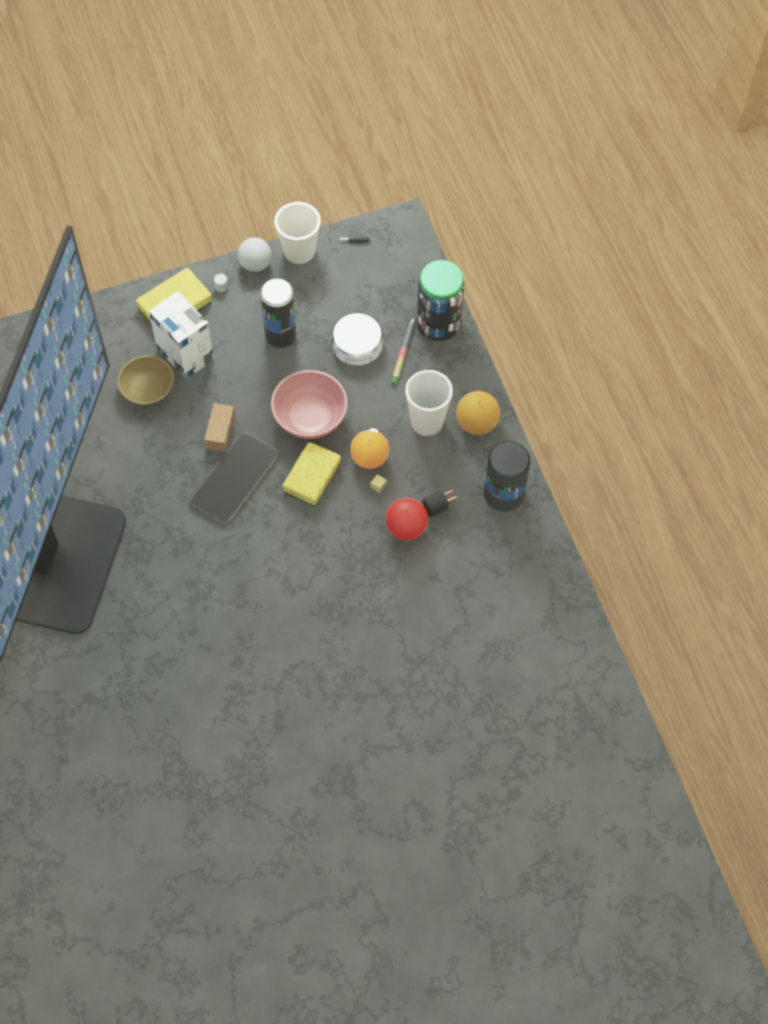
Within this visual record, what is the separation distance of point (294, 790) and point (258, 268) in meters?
0.908

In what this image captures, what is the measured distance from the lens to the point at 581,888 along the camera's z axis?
2427mm

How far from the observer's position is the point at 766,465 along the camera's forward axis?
11.384 ft

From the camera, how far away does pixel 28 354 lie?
89.69 inches

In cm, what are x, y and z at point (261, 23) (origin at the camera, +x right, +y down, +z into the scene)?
(-28.9, -115.2, 398.0)

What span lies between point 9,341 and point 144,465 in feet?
1.100

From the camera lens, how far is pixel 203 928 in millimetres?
2398

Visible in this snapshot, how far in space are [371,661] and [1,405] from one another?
0.707 m

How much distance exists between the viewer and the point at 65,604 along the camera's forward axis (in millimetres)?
2605

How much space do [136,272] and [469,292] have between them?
2.378 ft

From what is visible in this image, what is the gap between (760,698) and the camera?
10.651ft

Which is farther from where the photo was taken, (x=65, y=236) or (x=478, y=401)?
(x=478, y=401)

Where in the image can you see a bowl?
(309, 404)

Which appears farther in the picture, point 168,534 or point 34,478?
point 168,534

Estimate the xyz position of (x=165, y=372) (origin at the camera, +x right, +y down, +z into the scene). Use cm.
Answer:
(-36.1, -23.0, 278.6)

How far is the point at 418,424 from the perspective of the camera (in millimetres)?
2718

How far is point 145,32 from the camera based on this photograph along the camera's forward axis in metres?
3.965

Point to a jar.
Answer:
[440,300]

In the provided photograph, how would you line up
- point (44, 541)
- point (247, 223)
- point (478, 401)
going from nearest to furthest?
point (44, 541) < point (478, 401) < point (247, 223)
